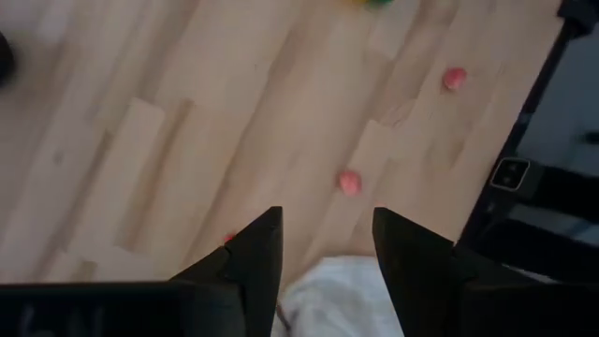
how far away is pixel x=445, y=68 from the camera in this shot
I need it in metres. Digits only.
0.407
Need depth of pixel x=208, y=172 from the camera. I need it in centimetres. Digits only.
37.7
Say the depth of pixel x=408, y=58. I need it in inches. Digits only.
15.7
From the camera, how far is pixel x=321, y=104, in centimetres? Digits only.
38.8
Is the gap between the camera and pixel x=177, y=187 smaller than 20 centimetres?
No
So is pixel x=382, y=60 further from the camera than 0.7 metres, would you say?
No
